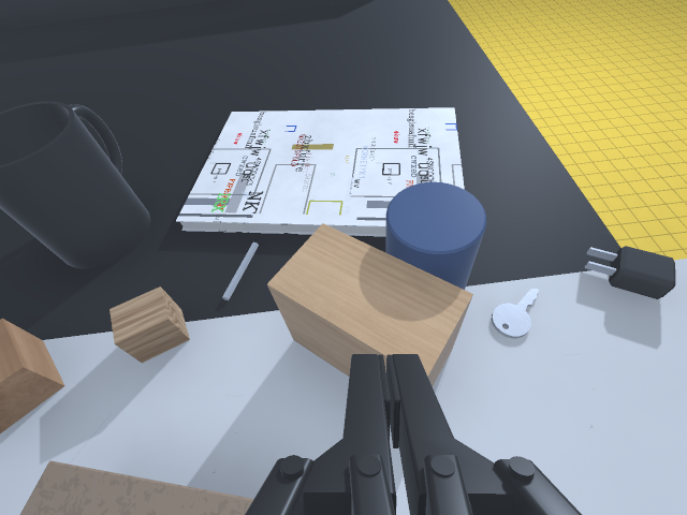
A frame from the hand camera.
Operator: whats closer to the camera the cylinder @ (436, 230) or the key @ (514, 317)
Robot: the cylinder
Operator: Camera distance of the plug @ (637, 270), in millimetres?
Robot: 228 millimeters
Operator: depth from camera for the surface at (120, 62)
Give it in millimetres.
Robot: 526 millimeters
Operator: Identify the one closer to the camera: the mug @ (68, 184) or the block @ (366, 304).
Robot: the block
